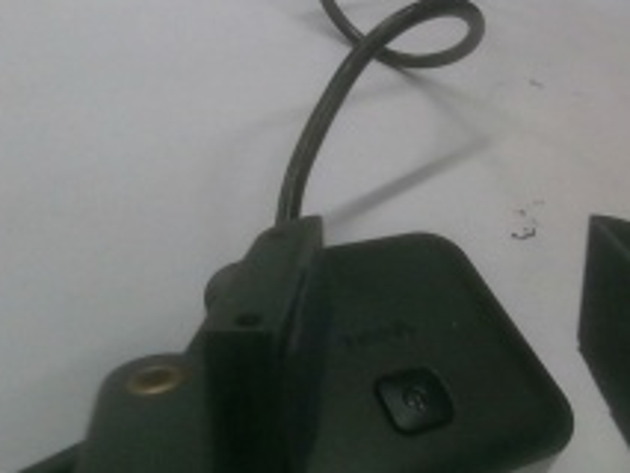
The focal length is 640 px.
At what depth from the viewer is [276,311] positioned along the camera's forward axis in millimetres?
78

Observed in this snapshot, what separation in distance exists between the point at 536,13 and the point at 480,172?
0.197 metres

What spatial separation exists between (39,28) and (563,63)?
0.270 metres

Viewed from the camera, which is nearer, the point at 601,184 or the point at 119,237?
the point at 119,237

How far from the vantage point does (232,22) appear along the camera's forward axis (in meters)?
0.330

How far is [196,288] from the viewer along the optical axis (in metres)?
0.201

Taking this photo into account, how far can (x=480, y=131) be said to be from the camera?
287 mm

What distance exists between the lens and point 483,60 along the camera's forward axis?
340 millimetres

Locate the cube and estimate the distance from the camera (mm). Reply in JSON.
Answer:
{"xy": [415, 391], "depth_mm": 112}

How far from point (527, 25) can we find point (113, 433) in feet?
1.262

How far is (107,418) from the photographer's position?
0.068 metres

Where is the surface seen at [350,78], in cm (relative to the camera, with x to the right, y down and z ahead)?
(1.2, -5.1, 20.5)

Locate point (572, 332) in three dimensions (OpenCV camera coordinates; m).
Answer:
(0.085, 0.032, 0.204)

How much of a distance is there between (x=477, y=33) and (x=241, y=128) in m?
0.104

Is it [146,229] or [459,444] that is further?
[146,229]

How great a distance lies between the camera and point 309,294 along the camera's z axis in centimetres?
8.9

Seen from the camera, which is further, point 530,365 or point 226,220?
point 226,220

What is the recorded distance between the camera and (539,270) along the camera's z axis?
224 mm
